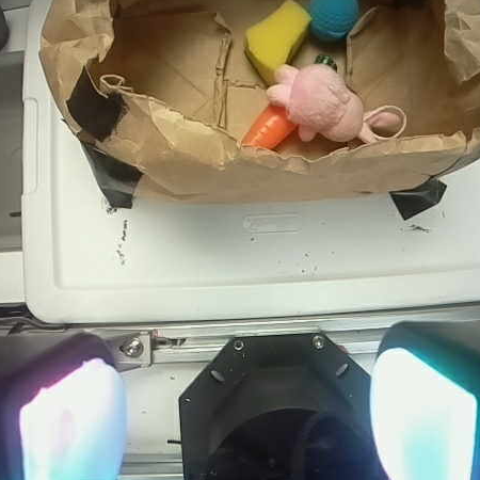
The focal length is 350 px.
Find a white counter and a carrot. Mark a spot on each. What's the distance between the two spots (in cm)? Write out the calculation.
White counter: at (283, 258), depth ≈ 27.7 cm
Carrot: at (270, 129), depth ≈ 26.4 cm
Offset in the image plane ≈ 9.8 cm
Depth offset = 27.7 - 26.4 = 1.3 cm
Straight-line distance = √(offset in the image plane² + depth offset²) = √(9.8² + 1.3²) = 9.9 cm
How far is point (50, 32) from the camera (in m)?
0.194
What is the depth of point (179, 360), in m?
0.274
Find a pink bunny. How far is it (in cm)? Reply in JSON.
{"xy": [323, 105], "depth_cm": 23.5}
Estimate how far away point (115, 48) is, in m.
0.287
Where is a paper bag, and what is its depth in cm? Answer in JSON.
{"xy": [176, 162], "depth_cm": 16.5}
